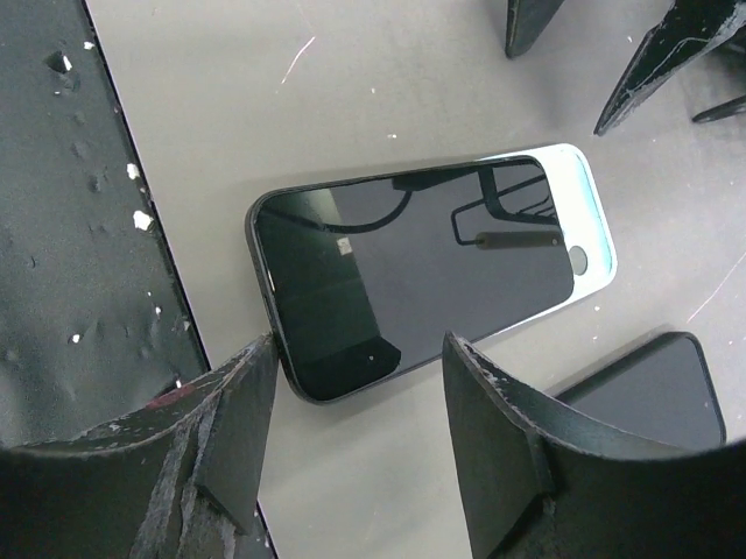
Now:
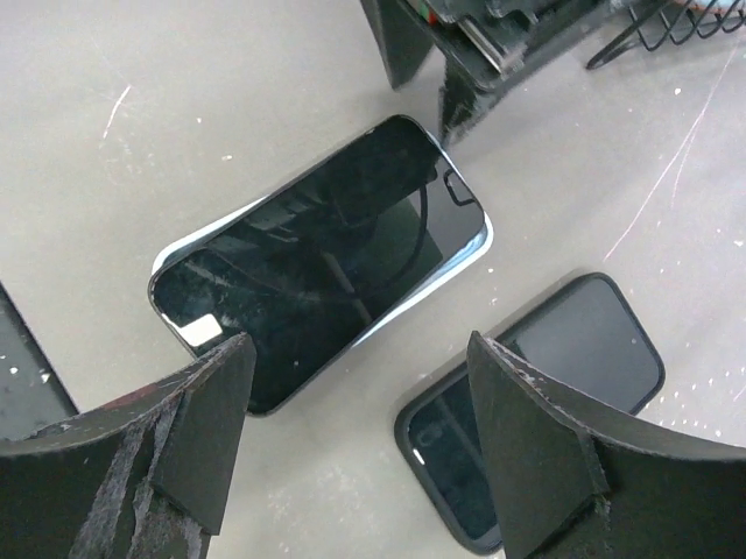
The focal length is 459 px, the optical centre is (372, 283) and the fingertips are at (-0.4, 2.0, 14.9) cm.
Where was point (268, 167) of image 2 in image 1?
[426, 154]
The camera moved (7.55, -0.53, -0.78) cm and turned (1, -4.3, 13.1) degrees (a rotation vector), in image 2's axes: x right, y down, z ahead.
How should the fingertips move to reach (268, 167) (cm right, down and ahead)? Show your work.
In image 1: (426, 154)
Lens distortion: small
Corrected for the turn = (426, 154) rotated by (-1, 4.3, -13.1) degrees = (431, 149)
Parallax in x = 431 - 268 = 163 px
Pixels from centre = 431 - 372 = 59 px
Depth = (focal length * move right - pixels from centre * move ahead) / parallax = (459 * 7.55 - 59 * (-0.78)) / 163 = (3465.45 - (-46.02)) / 163 = 3511.47 / 163 = 21.5 cm
Right of the camera = (x - centre x) * depth / focal length = (268 - 372) * 21.5 / 459 = -4.9 cm
Down from the camera = (y - centre y) * depth / focal length = (167 - 283) * 21.5 / 459 = -5.4 cm
Offset = (right, down, depth) - fingertips = (-4.9, -5.4, 21.5) - (-0.4, 2.0, 14.9) = (-4.5, -7.4, 6.6) cm
Between the fingers? no
